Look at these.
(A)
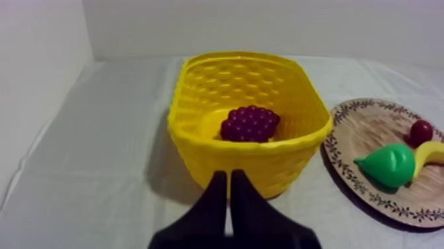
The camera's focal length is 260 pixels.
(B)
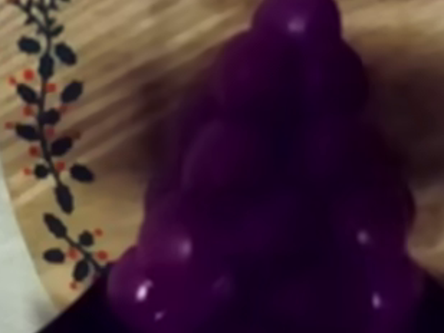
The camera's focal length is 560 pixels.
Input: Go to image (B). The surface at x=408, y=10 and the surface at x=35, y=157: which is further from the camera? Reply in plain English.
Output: The surface at x=35, y=157, it's more distant.
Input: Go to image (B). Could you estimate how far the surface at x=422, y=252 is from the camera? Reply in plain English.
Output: It's about 0.147 m away.
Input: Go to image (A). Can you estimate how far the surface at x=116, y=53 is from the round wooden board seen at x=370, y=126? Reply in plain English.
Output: The distance is about 0.667 m.
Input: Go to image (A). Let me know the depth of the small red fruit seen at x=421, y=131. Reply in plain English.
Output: Approximately 0.377 m.
